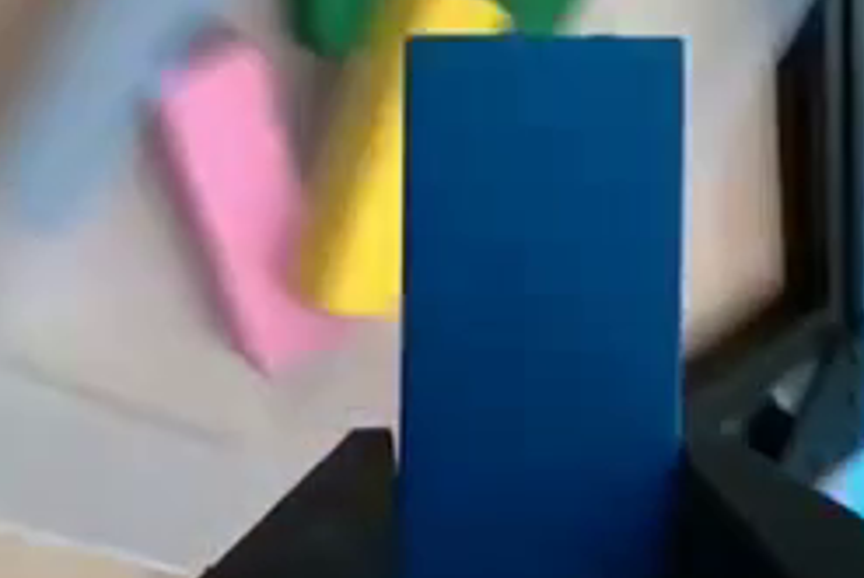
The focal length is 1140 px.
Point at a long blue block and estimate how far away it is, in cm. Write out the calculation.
Position in the image: (540, 436)
Opposite edges: (396, 450), (680, 458)
Size in the image = √((680 − 396)² + (458 − 450)²) = 284 px
Actual size ≈ 2.4 cm
Distance = focal length × actual size / size in the image = 1140 × 2.4 / 284 = 9.6 cm
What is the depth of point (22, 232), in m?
0.240
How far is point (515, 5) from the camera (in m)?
0.277
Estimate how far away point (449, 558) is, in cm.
9.5
